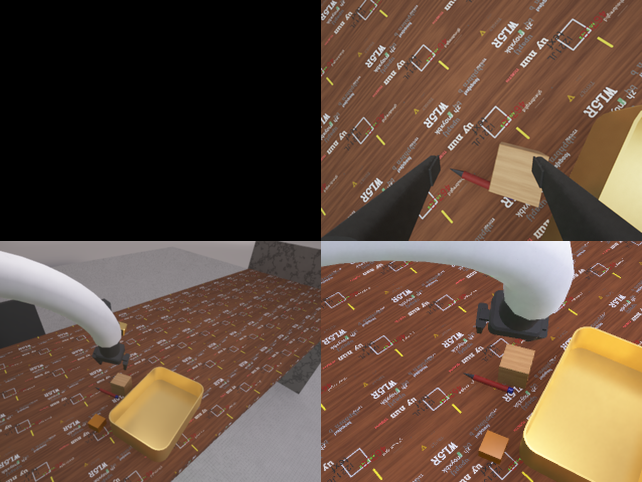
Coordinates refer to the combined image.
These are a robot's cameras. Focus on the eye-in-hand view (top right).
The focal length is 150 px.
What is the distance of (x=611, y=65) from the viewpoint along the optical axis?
182 mm

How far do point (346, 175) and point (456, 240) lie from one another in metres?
0.204

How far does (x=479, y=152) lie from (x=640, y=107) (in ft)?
0.558

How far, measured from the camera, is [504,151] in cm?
14.8

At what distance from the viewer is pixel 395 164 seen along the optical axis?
0.224 m

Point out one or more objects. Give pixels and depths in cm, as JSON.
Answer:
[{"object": "pen", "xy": [473, 178], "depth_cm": 19.0}, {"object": "cube", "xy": [516, 174], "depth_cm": 14.4}]

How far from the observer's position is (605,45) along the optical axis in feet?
0.608

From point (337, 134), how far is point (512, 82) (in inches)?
11.96

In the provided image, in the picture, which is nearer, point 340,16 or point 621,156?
point 621,156

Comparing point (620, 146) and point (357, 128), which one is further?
point (357, 128)

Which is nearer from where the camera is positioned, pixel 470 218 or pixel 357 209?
pixel 470 218

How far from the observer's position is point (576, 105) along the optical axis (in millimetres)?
185

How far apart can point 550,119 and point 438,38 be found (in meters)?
0.208

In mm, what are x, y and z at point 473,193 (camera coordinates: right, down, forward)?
(-11, 99, 198)

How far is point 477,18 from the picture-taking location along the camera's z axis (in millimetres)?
221

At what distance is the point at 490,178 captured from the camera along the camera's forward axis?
19.6cm

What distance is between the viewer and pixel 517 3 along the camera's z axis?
21.2 centimetres

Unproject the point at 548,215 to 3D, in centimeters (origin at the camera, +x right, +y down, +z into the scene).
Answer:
(8.3, 11.7, 17.9)
